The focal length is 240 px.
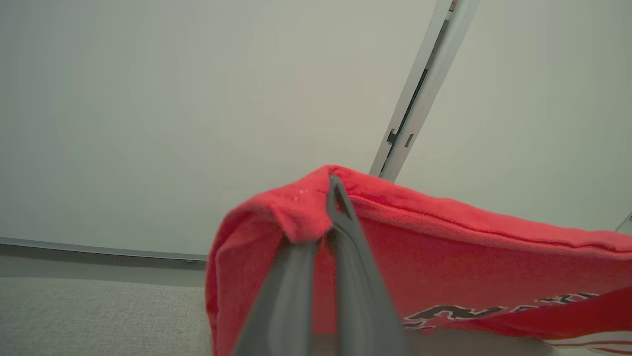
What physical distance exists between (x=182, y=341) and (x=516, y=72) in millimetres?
738

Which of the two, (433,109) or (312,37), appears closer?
(312,37)

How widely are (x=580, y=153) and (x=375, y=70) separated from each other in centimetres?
65.0

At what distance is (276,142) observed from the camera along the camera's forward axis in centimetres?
50.5

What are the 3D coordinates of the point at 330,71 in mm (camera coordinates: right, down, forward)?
(28, -189, 461)

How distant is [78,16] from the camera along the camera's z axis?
0.36 m

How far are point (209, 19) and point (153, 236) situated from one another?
48.5 cm

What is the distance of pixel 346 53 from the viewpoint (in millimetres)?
452

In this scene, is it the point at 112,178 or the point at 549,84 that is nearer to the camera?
the point at 112,178

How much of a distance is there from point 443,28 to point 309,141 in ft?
1.14

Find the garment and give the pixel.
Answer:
(444,257)

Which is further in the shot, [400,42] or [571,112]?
[571,112]

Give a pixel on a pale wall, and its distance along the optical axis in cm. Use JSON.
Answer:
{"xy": [148, 99], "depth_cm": 43.1}

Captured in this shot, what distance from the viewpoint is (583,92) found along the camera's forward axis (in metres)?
0.55

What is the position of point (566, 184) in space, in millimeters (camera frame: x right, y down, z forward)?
(733, 41, 672)

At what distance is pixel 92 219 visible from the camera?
0.51 metres

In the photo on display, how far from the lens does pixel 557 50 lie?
501mm

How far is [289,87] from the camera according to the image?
0.46 m

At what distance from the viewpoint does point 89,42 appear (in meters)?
0.38
